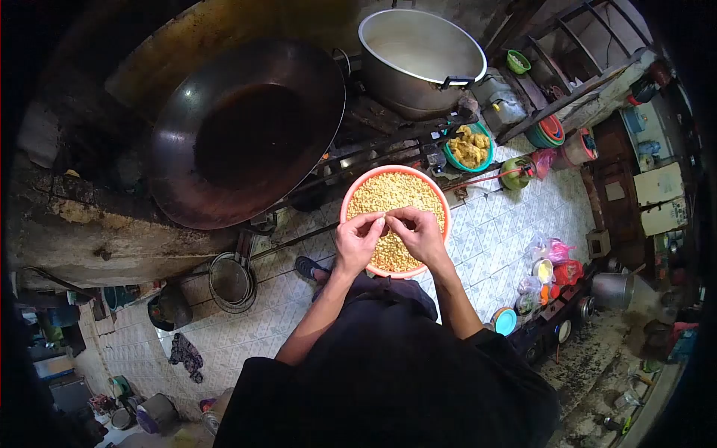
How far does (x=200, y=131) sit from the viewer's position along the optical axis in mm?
845

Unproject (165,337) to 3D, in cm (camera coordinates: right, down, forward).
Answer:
(-173.9, 97.8, 134.4)

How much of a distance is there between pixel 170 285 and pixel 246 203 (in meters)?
1.327

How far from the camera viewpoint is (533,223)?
1623 mm

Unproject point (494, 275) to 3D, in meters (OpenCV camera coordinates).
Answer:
(1.064, 0.373, 1.567)

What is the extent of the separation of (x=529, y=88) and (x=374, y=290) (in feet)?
6.095

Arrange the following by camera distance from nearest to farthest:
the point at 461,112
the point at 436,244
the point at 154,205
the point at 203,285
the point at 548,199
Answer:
the point at 436,244 → the point at 154,205 → the point at 461,112 → the point at 203,285 → the point at 548,199

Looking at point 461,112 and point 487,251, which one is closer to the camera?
point 461,112

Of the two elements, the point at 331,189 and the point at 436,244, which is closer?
the point at 436,244

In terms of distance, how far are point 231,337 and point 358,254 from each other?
1.609 metres

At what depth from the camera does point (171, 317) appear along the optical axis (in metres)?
1.158

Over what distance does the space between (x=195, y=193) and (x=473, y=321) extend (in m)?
1.053

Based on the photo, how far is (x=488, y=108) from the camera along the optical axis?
1.518m

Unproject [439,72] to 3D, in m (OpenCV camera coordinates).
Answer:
(0.334, -0.641, 0.750)

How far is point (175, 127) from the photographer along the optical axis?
76.8 cm

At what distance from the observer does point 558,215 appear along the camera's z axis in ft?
5.373

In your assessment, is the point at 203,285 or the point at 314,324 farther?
the point at 203,285

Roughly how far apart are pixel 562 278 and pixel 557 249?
27.1cm

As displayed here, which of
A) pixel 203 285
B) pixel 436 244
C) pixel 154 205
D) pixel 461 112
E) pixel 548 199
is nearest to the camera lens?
pixel 436 244

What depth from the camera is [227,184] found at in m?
0.846

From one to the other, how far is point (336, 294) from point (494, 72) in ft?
6.631

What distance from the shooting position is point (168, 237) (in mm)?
766

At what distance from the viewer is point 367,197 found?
2.484ft
